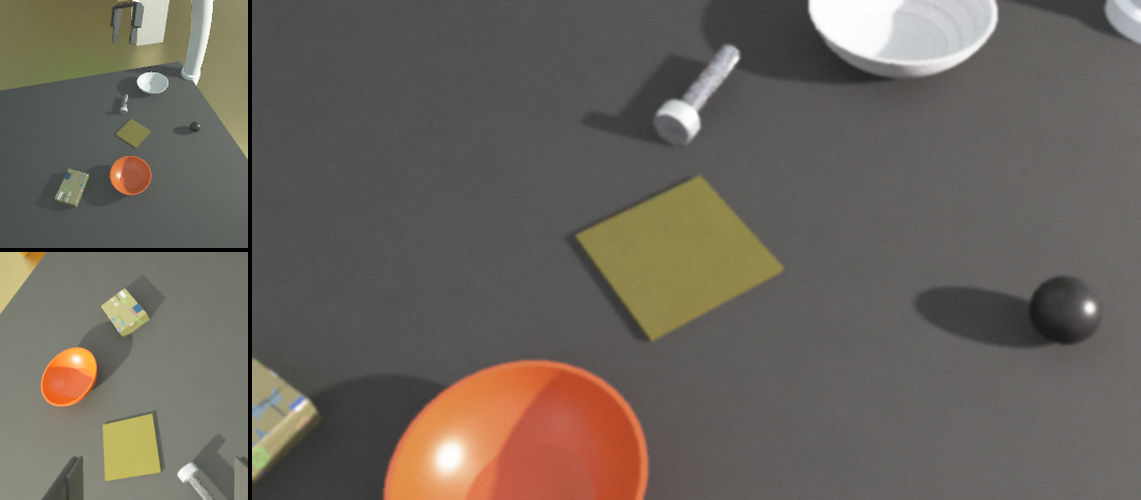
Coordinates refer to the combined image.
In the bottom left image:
Operator: Does the tile located at (130,448) lie left or right of the jaws?
Robot: Left.
Operator: Can you tell how far the tile located at (130,448) is from the camera? Give it in millimetres.
Robot: 439 mm.
